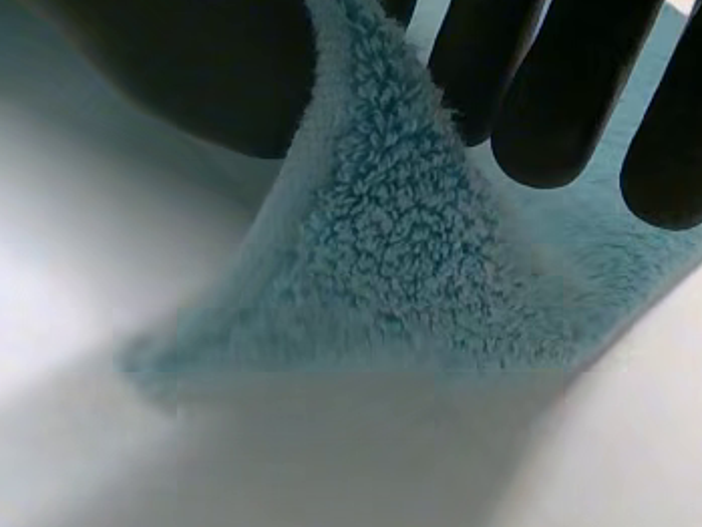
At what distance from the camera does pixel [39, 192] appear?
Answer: 20 centimetres
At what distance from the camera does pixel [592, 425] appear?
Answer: 22 centimetres
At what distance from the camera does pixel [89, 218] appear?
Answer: 20 centimetres
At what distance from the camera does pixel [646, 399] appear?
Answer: 23 centimetres
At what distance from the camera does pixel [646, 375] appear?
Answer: 24 centimetres
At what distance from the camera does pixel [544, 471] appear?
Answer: 20 centimetres
